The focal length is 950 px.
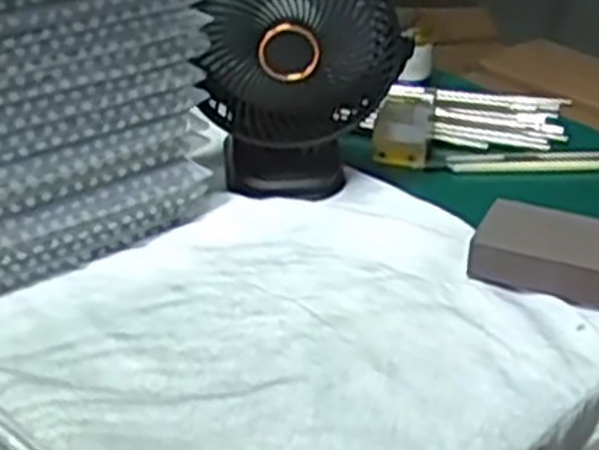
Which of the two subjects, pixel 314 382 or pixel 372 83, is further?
pixel 372 83

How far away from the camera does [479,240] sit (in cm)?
57.8

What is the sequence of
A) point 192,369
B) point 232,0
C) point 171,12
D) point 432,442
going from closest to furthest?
point 432,442 → point 192,369 → point 171,12 → point 232,0

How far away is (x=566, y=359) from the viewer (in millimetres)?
521

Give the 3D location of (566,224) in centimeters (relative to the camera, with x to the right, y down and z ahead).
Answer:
(17.4, 0.0, 61.2)

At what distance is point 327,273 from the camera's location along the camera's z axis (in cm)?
60.2

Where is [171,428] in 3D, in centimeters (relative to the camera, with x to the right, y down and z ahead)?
(-6.2, 9.9, 48.9)

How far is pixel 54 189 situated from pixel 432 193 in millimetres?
281

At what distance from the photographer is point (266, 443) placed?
481mm

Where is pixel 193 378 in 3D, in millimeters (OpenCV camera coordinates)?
(-56, 81, 524)

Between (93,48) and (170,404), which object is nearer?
(170,404)

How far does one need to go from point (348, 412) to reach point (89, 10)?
26.8 cm

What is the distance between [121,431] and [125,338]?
0.270 ft

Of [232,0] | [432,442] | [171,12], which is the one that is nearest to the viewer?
[432,442]

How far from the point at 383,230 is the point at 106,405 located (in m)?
0.218

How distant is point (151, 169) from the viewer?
62.6cm

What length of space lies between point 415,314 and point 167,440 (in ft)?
0.543

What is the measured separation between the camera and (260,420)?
49.5cm

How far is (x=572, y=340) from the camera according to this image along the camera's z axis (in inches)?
21.02

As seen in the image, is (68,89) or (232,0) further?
(232,0)

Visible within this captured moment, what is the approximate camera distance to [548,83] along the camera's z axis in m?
1.570

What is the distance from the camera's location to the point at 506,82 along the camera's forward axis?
159.7 cm

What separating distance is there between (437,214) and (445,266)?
0.055m
